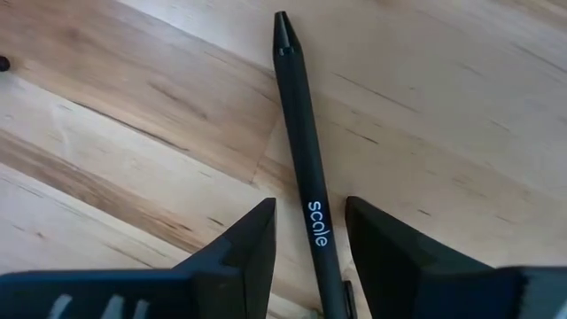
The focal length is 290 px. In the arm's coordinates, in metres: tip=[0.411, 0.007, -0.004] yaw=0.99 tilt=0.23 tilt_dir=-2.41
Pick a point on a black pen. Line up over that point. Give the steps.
Black pen: pixel (306, 173)
Going straight down, the gripper lands at: (316, 207)
Gap right in the image ≈ -0.003 m
Gap up in the image ≈ 0.016 m
Image right, in the arm's axes = (cos(yaw), sin(yaw)) = (cos(0.99), sin(0.99)) = (0.549, 0.836)
Image up, in the arm's axes = (-sin(yaw), cos(yaw)) = (-0.836, 0.549)
Move = gap right × image right + gap up × image up = -0.003 × (0.549, 0.836) + 0.016 × (-0.836, 0.549) = (-0.015, 0.006) m
Target = tip + move = (0.411, 0.007) + (-0.015, 0.006) = (0.396, 0.013) m
Length of the move = √((-0.015)² + 0.006²) = 0.016 m
Lined up to begin with (within 0.02 m)? 0.016 < 0.02, so yes
